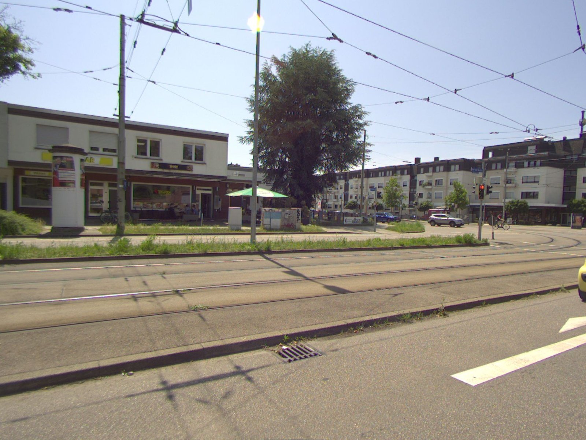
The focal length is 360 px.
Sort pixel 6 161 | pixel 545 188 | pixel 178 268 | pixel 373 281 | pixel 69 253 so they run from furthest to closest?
pixel 545 188, pixel 6 161, pixel 69 253, pixel 178 268, pixel 373 281

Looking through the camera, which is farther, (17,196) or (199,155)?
(199,155)

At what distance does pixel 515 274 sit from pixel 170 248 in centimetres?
928

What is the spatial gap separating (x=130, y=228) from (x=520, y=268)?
57.9 feet

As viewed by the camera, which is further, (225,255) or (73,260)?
(225,255)

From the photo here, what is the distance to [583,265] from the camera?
270 inches

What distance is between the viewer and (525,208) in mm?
66090

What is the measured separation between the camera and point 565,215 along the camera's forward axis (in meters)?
66.0

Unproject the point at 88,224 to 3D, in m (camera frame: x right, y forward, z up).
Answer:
(-11.71, 20.73, -0.25)

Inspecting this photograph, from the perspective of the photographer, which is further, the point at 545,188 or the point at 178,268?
the point at 545,188

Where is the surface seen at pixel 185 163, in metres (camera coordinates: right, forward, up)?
(-8.11, 27.34, 4.07)

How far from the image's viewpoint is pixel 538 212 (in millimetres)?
64395

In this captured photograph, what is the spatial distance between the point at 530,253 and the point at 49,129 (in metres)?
27.3

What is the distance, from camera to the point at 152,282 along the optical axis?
6.97 m

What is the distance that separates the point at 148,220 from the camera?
2440 cm

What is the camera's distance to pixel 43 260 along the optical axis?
8.57m

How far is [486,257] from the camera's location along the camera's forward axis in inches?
478

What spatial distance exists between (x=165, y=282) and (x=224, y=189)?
26.1m

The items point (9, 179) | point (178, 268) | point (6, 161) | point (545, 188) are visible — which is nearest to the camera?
point (178, 268)

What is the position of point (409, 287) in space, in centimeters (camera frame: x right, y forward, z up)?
(229, 706, -127)

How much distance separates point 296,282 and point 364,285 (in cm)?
137

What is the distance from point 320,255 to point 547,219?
7057cm

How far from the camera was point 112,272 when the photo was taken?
768 cm
